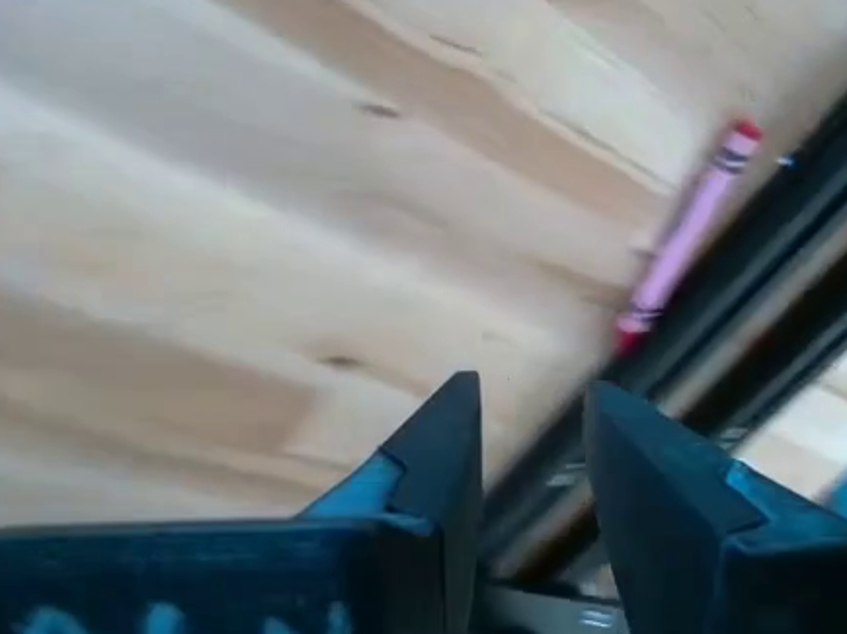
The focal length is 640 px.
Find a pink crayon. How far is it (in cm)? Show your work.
Location: (674, 258)
Endpoints: (618, 349), (753, 125)
Span in the image = √((753 - 618)² + (349 - 125)²) = 262 px
Physical span ≈ 9.1 cm
Depth = focal length · physical span / span in the image = 640 · 9.1 / 262 = 22.2 cm
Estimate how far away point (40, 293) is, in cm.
18.0
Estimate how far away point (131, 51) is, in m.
0.150
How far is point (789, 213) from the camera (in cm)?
20.3
